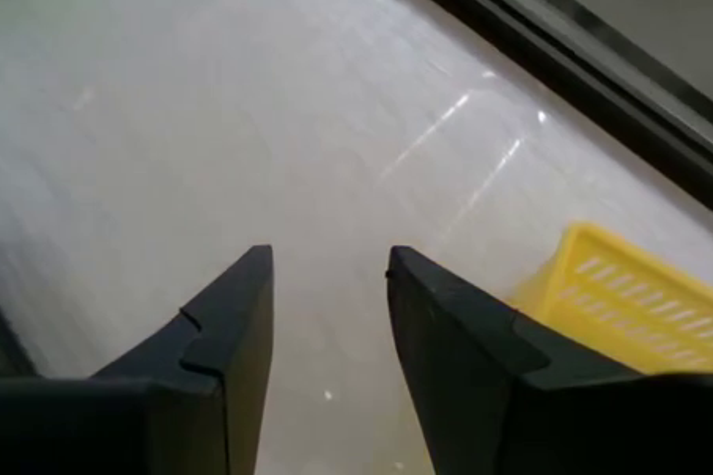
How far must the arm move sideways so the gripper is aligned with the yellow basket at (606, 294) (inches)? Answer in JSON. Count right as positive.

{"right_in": 5.0}

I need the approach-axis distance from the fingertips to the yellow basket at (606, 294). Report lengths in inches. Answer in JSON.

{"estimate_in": 3.8}

